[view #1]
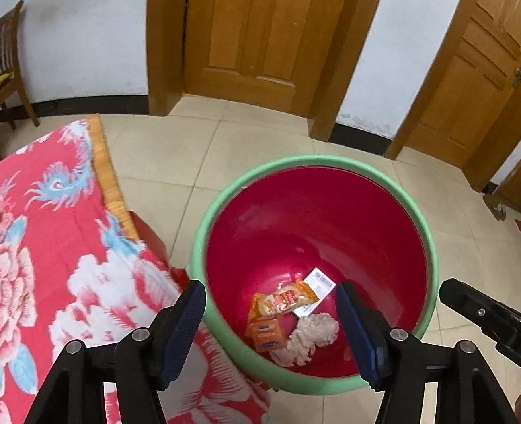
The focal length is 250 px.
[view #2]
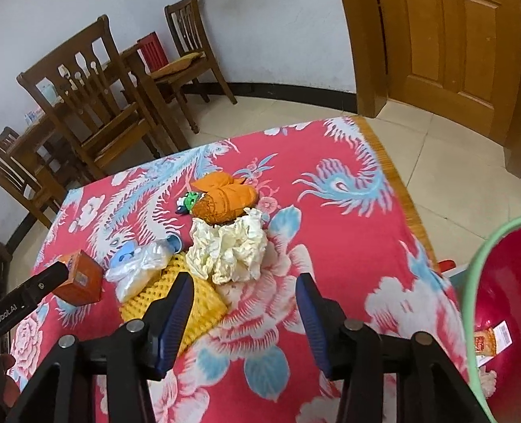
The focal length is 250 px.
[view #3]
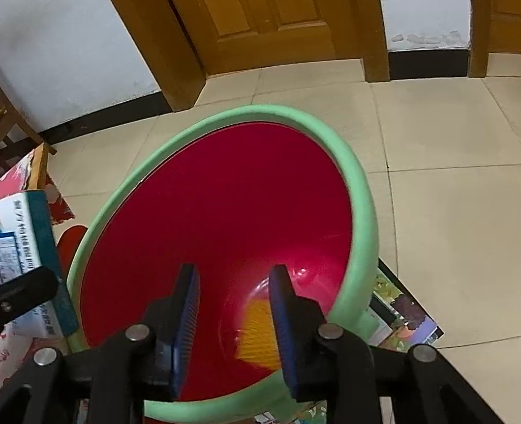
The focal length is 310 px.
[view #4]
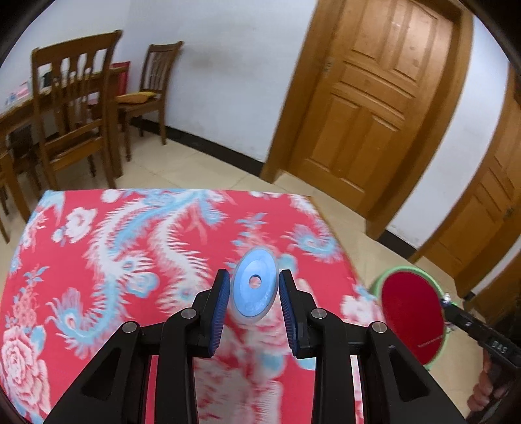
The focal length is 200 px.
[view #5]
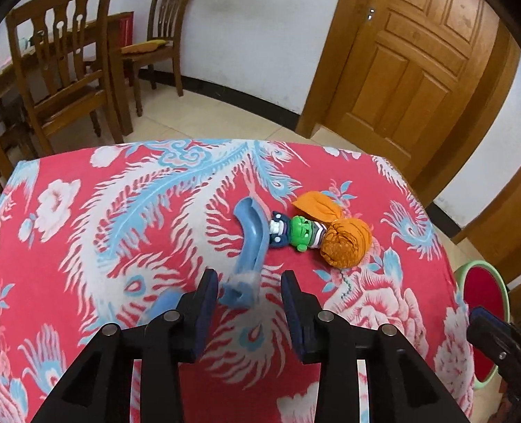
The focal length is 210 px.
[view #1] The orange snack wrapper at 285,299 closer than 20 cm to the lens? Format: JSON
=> {"result": false}
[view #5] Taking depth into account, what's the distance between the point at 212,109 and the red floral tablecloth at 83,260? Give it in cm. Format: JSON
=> {"result_cm": 142.3}
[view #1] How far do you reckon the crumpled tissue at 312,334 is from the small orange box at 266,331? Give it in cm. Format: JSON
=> {"result_cm": 7.7}
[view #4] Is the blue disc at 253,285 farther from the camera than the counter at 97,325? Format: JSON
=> {"result": false}
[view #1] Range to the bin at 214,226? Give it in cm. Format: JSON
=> {"result_cm": 23.3}
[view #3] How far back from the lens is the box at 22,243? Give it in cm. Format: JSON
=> {"result_cm": 14.1}
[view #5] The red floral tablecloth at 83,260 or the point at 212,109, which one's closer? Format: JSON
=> {"result": "red floral tablecloth at 83,260"}
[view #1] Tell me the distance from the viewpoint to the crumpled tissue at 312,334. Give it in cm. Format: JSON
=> {"result_cm": 35.4}
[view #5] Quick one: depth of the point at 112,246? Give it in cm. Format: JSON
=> {"result_cm": 12.9}
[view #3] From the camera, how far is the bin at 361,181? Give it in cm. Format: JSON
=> {"result_cm": 17.7}
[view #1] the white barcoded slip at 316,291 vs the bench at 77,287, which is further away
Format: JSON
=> {"result": "white barcoded slip"}
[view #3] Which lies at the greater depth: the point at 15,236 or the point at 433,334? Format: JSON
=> {"result": "point at 433,334"}
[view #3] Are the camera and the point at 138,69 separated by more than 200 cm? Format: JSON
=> {"result": false}
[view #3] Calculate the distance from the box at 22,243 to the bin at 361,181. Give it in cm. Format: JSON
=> {"result_cm": 20.2}
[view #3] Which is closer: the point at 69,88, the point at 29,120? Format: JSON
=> {"result": "point at 69,88"}
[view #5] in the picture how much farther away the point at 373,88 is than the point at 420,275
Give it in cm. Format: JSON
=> {"result_cm": 87.9}
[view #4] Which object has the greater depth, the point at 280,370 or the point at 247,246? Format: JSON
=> {"result": "point at 247,246"}
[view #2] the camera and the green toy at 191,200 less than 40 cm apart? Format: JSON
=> {"result": true}
